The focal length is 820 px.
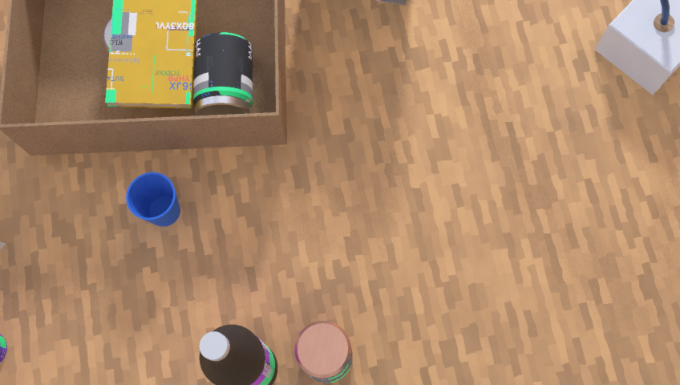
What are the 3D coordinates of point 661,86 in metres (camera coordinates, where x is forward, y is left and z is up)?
(1.270, -0.499, 0.165)

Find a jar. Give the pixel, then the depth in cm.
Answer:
[223, 74], 119.9 cm

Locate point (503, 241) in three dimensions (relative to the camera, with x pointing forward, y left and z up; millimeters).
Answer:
(1207, -241, -72)

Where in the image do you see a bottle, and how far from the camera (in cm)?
(236, 358), 93.8 cm

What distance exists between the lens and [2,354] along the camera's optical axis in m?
1.166

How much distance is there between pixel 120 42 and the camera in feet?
4.012

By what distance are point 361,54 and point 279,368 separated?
50.4 cm

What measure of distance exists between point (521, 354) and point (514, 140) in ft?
1.058

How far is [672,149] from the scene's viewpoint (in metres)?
1.239

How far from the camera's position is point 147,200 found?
1.221 metres

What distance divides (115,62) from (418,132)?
0.467 m

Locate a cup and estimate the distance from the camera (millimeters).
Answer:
(153, 199), 1235 millimeters

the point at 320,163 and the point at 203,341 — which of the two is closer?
the point at 203,341

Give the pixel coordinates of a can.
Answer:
[324, 351]

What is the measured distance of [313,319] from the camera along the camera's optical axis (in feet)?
3.879

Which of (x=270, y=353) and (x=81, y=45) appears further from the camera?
(x=81, y=45)

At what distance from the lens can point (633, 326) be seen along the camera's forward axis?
45.85 inches

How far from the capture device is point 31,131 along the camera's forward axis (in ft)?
3.849

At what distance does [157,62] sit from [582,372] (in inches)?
30.03

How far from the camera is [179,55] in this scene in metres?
1.223

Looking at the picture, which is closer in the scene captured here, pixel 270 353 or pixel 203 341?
pixel 203 341
